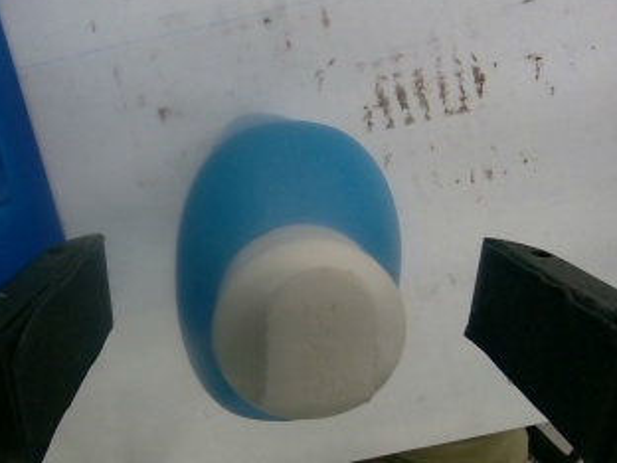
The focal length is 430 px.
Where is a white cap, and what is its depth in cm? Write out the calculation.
Position in the image: (311, 311)
Edges: (214, 322), (404, 322)
Size in pixels = 404 - 214 = 190 px
Real size: about 3.0 cm
Depth = focal length * real size / size in pixels = 430 * 3.0 / 190 = 6.8 cm
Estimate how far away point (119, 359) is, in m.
0.277
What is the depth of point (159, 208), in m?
0.256
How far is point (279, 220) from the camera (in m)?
0.081
